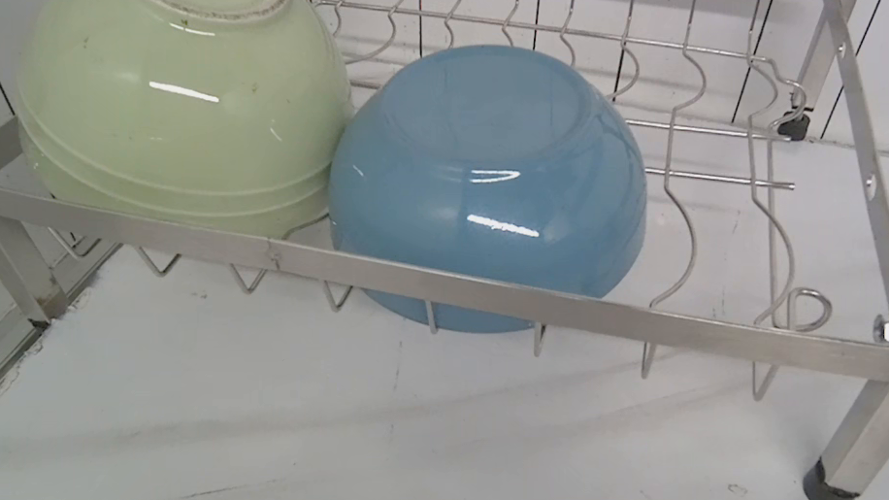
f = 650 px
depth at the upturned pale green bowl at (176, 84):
18.4 centimetres.
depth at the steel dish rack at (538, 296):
17.6 centimetres.
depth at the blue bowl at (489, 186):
18.3 centimetres.
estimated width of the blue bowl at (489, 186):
9.5 centimetres.
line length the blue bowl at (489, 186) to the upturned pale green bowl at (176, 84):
9.3 centimetres.
